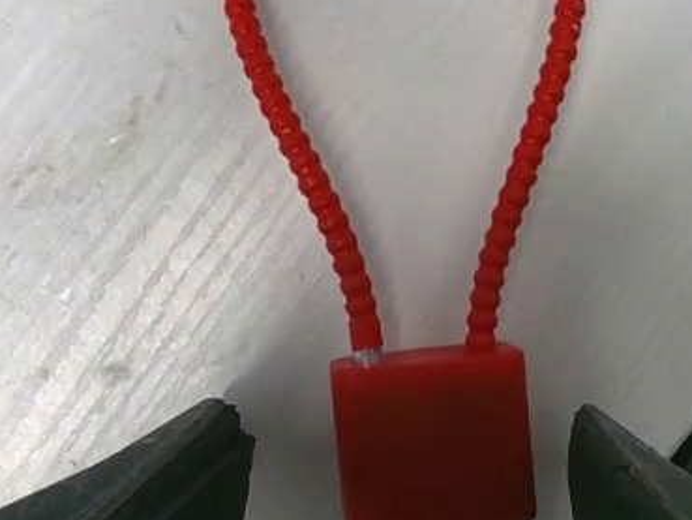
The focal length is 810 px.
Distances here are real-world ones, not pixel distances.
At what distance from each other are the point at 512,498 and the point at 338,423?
0.032m

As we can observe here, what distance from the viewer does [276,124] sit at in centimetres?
14.5

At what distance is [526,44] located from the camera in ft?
0.494

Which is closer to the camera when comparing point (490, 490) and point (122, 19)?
point (490, 490)

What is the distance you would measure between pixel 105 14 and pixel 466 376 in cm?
9.1

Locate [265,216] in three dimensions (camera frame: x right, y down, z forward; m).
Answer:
(-0.014, -0.008, 0.153)

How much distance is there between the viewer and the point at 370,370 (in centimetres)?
13.7

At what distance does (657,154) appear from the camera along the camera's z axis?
5.89 inches

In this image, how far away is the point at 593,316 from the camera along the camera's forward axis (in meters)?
0.150

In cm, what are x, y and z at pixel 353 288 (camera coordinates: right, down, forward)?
(0.2, 0.5, 14.2)

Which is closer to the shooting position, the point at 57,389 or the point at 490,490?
the point at 490,490

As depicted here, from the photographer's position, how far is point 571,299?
0.150 m

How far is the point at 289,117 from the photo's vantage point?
5.71 inches

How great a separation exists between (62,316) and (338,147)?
6.0 cm

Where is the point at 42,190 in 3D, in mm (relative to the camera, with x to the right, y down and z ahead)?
(-55, -12, 155)

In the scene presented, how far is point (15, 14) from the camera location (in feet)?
0.509

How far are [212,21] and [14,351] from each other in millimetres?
71

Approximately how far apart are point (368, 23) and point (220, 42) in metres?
0.027

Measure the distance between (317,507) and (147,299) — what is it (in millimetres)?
50

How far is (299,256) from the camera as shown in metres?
0.153
